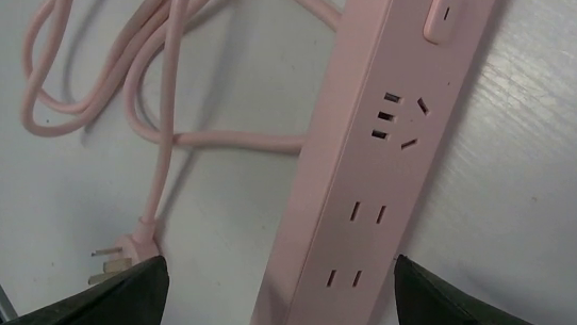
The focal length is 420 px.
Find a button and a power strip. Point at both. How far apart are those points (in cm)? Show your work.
Button: pixel (442, 18), depth ≈ 13.5 cm
Power strip: pixel (416, 14), depth ≈ 13.1 cm
Difference across the image ≈ 0.9 cm
Depth difference = 13.5 - 13.1 = 0.4 cm
Distance = √(difference across the image² + depth difference²) = √(0.9² + 0.4²) = 1.0 cm
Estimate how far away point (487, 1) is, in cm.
14.1
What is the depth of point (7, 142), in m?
0.364
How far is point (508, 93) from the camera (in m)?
0.151
